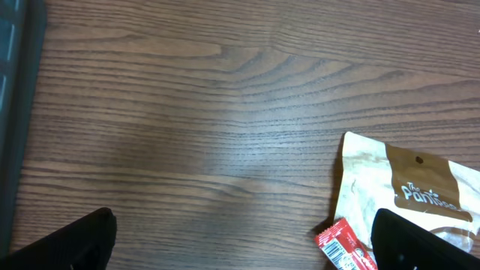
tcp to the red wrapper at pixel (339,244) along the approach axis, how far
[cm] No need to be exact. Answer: 8cm
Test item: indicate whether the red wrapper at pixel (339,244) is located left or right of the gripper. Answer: right
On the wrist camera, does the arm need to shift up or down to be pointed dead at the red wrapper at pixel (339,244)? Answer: down
